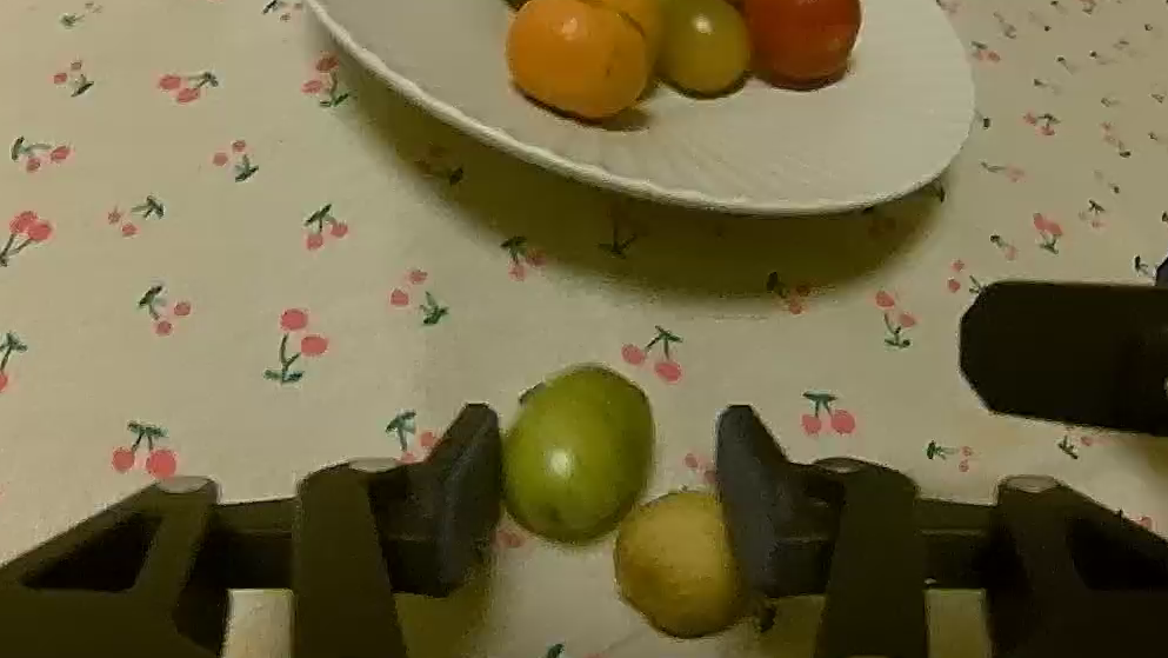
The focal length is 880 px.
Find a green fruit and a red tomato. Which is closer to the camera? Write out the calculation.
Green fruit: pixel (578, 446), depth: about 15.5 cm
Red tomato: pixel (800, 5), depth: about 24.3 cm
Depths: 15.5 < 24.3
Closer to the camera: green fruit
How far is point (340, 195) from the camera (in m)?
0.206
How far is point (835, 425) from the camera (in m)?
0.197
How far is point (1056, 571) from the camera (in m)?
0.069
